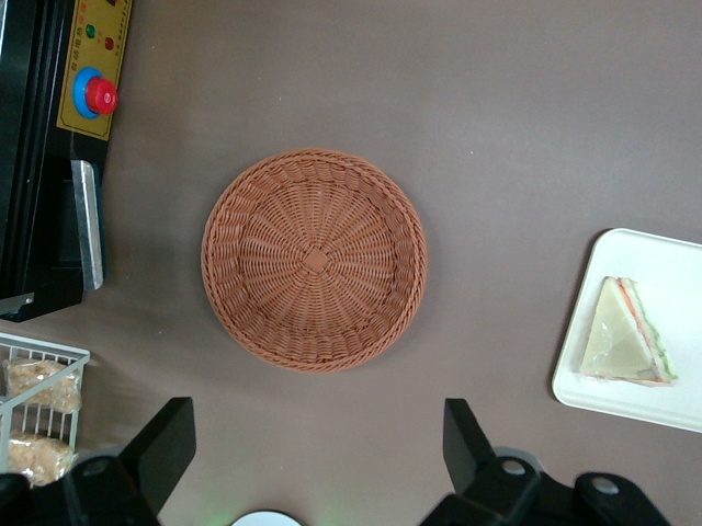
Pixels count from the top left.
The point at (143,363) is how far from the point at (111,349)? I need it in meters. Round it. About 0.05 metres, straight-line.
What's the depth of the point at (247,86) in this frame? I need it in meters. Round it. About 0.57 metres.
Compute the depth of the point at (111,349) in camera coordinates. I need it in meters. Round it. About 0.64 metres.
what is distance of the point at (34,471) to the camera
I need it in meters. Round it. It's about 0.61 metres away.
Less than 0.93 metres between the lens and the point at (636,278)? Yes.
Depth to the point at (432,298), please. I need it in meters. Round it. Somewhere near 0.61 metres.
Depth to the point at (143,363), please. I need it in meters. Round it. Roughly 0.64 metres.
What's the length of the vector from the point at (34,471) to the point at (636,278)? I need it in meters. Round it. Roughly 0.90 metres in a straight line.
